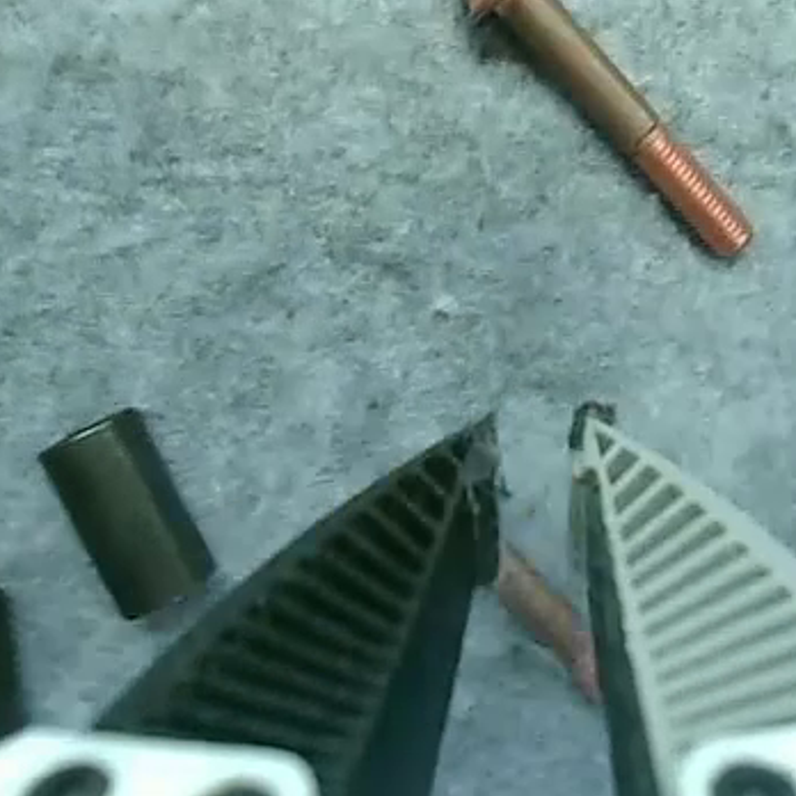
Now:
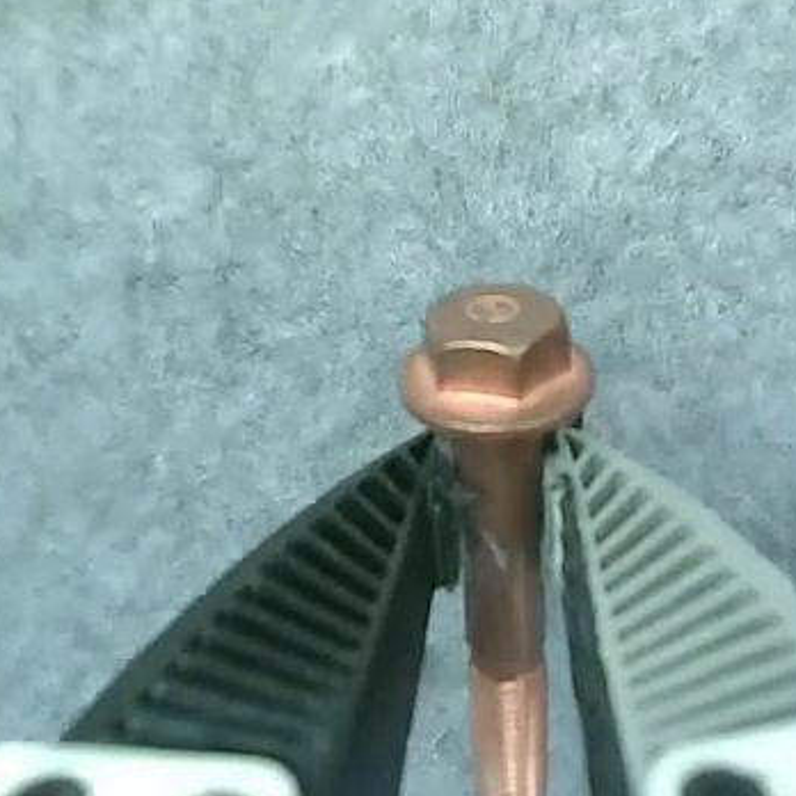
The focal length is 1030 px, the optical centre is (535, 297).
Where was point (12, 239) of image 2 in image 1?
out of view
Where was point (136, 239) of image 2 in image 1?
[79, 25]
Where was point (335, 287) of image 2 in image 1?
[273, 137]
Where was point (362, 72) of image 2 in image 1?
out of view
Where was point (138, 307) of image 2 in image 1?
[51, 98]
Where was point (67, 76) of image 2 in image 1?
out of view
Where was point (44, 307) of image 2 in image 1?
out of view
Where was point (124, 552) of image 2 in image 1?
out of view
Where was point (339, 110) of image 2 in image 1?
out of view
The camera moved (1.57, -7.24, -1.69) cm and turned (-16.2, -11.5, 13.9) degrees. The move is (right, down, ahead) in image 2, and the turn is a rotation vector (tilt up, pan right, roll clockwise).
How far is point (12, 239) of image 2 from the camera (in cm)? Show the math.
Same point in image 1: out of view, so can't triangulate
Depth by eye ≈ 19.8 cm
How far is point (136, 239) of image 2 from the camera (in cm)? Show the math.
Same point in image 1: (79, 25)
Lens distortion: small
Corrected for the turn = (79, 25) rotated by (16.2, 11.5, -13.9) degrees = (187, -181)
Disparity in y = -181 − 239 = -420 px
Pixels from centre = -181 − 297 = -478 px
Depth = (focal length × move down − pixels from centre × move ahead) / disparity = (1030 × (-7.24) − (-478) × (-1.69)) / (-420) = (-7457.2 − 807.82) / (-420) = -8265.02 / (-420) = 19.7 cm
